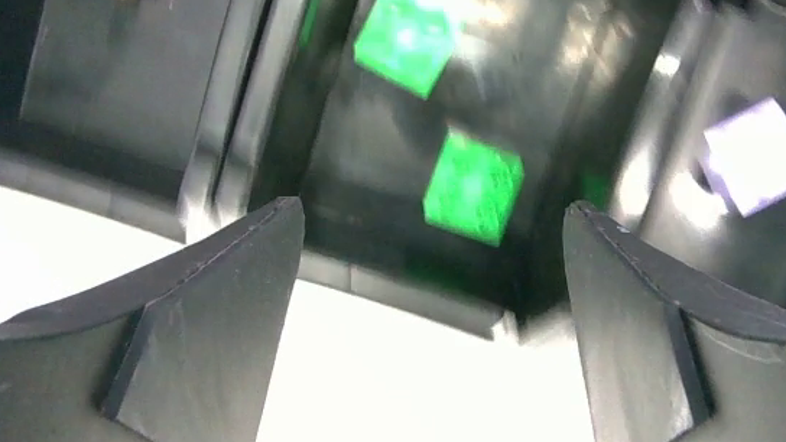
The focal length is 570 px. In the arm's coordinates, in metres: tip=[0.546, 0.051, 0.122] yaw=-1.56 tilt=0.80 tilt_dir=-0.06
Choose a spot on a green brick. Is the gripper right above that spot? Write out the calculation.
Green brick: at (476, 182)
Where the gripper would land: (422, 169)
Error right in the image ≈ 0.020 m
Error up in the image ≈ -0.003 m
Image right, in the arm's axes = (cos(yaw), sin(yaw)) = (cos(-1.56), sin(-1.56)) = (0.011, -1.000)
Image up, in the arm's axes = (-sin(yaw), cos(yaw)) = (1.000, 0.011)
Move = error right * image right + error up * image up = 0.020 * (0.011, -1.000) + (-0.003) * (1.000, 0.011) = (-0.003, -0.020) m
Goal = tip + move = (0.546, 0.051) + (-0.003, -0.020) = (0.543, 0.031) m
Length of the move = sqrt((-0.003)^2 + (-0.020)^2) = 0.02022 m
Lined up (within 0.02 m)? 0.02022 >= 0.02, so no
